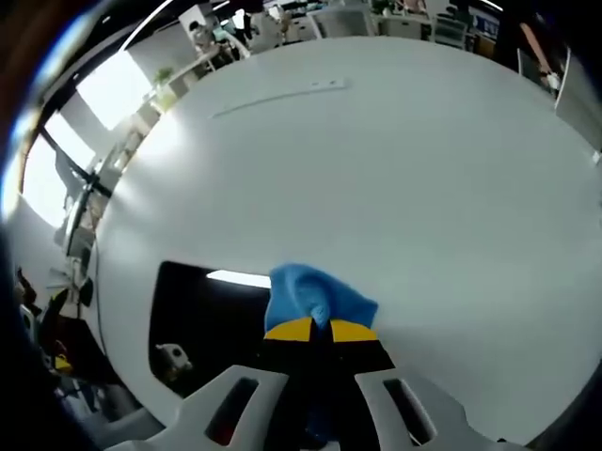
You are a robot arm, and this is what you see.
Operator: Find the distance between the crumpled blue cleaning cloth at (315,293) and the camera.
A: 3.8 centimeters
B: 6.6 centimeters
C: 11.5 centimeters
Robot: C
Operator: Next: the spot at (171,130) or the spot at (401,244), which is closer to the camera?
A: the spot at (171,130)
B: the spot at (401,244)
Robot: B
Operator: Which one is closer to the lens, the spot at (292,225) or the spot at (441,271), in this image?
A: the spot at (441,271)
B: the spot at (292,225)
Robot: A
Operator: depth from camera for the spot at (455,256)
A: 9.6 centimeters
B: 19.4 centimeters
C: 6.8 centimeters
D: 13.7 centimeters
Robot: D
